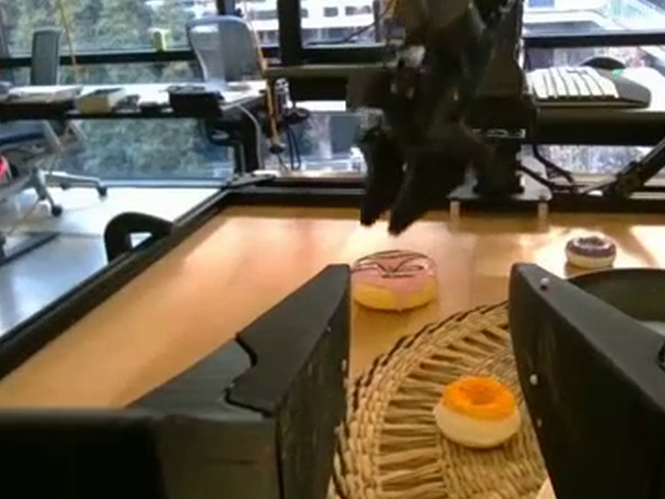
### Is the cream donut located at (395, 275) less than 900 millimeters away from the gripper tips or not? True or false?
true

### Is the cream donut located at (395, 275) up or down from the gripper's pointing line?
down

